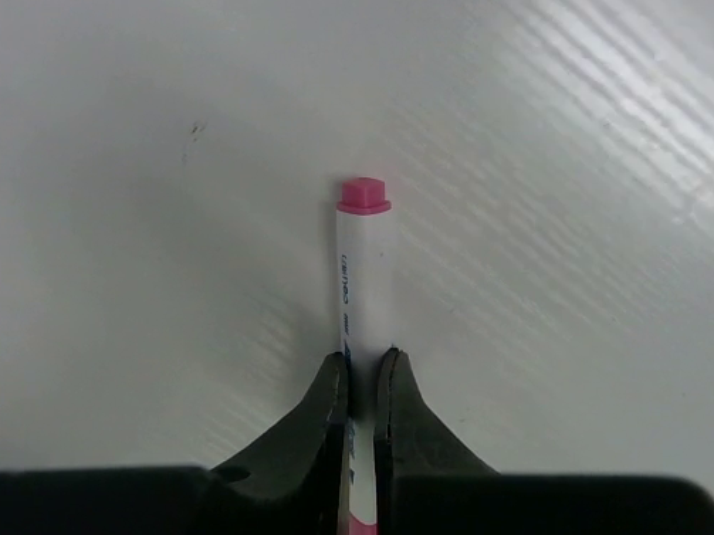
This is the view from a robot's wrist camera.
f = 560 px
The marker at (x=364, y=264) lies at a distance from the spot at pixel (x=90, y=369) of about 8 cm.
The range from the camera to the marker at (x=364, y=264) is 14 cm.
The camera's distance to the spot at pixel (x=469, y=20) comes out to 13 cm.
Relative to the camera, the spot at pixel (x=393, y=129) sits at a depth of 13 cm.
